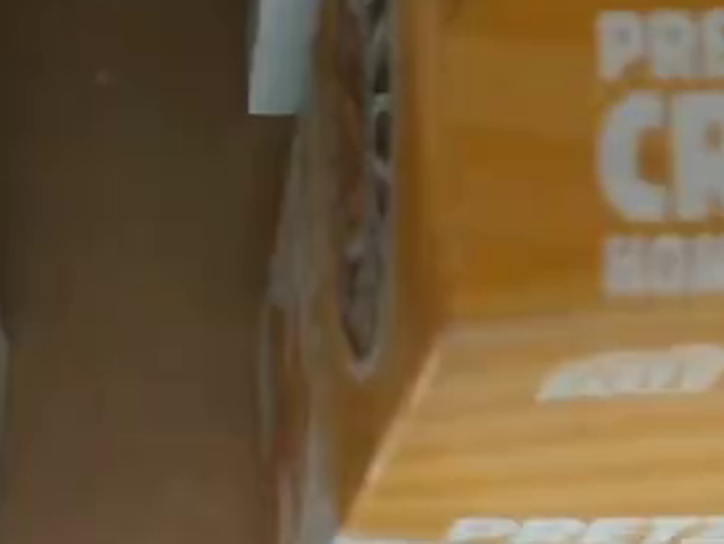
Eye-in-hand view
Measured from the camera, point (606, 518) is 19.4 cm away.
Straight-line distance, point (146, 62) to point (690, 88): 25.5 cm.
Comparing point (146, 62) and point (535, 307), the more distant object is point (146, 62).
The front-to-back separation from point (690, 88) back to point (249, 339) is 21.8 cm.
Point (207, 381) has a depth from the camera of 34.8 cm.
